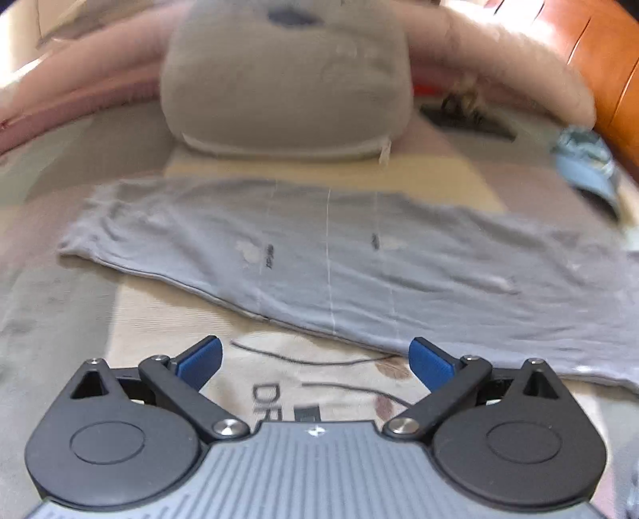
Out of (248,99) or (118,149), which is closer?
(248,99)

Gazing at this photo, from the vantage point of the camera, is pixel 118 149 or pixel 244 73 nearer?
pixel 244 73

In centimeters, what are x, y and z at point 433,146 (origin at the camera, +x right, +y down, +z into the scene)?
(14.9, -15.5, 33.3)

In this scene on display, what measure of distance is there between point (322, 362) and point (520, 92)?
724 millimetres

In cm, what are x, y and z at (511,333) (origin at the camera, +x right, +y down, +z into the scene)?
(14.4, 4.7, 18.1)

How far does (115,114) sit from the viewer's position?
39.3 cm

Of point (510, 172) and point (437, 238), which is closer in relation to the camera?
point (437, 238)

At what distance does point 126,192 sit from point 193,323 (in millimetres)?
170

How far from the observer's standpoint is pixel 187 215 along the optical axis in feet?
0.748

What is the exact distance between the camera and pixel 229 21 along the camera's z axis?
257 mm

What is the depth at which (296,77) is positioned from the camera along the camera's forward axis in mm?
258

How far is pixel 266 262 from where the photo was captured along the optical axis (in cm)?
20.7

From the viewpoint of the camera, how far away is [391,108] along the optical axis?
0.927 feet

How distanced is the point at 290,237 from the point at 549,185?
0.377 metres

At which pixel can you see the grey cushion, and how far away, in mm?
[286,80], 258 mm

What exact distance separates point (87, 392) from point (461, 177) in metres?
0.354

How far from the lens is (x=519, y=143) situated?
38.6 cm

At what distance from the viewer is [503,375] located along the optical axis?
79 mm
